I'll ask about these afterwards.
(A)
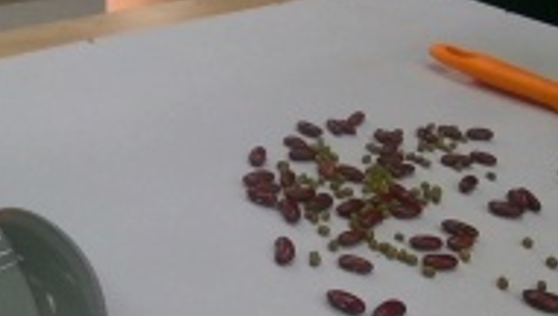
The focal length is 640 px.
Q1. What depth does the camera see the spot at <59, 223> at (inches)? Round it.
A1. 11 inches

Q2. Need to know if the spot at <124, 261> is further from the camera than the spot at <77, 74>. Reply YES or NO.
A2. NO

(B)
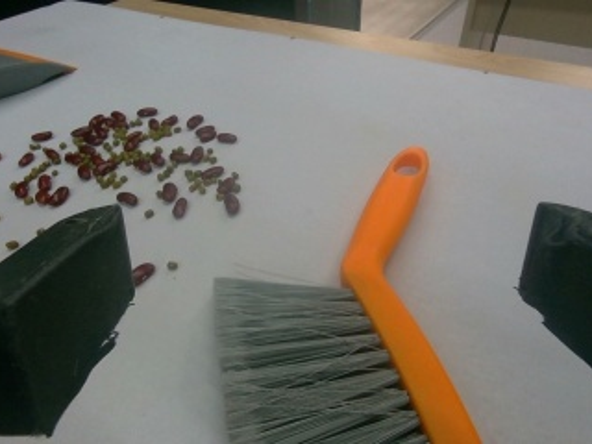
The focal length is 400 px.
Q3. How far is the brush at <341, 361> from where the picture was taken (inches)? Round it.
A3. 6 inches

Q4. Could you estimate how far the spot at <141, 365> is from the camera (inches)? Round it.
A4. 7 inches

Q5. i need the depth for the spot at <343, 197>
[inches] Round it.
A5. 10 inches

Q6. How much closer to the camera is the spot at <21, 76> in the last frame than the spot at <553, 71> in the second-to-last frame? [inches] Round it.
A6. 6 inches

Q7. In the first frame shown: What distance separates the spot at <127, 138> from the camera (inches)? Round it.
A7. 14 inches

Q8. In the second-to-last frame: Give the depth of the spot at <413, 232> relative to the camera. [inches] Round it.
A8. 12 inches

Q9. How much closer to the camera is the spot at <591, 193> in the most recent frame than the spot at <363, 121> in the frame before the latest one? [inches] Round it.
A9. 7 inches

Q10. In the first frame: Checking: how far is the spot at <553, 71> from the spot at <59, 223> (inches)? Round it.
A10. 16 inches

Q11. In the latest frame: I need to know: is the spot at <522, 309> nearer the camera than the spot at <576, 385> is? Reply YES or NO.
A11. NO

